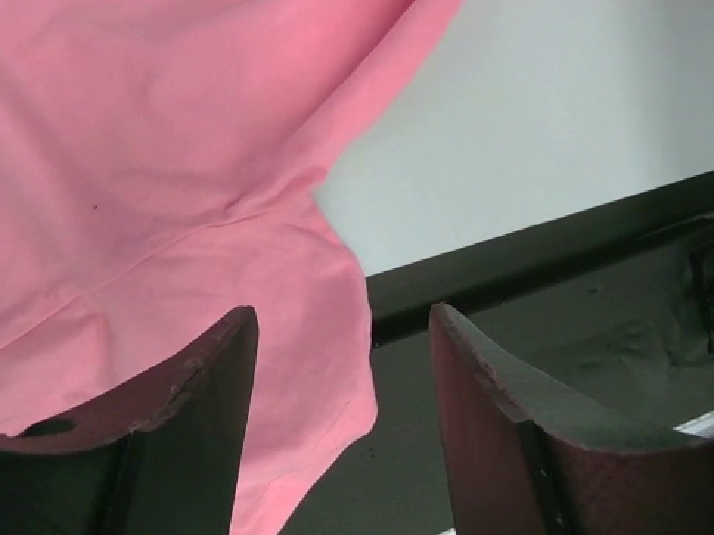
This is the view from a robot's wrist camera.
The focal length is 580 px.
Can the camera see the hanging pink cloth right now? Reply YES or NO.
YES.
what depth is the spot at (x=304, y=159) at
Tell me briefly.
Estimated at 11.0 inches.
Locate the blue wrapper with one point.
I can't answer that: there isn't a blue wrapper in the photo.
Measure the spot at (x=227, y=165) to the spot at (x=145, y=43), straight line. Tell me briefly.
roughly 2.5 inches
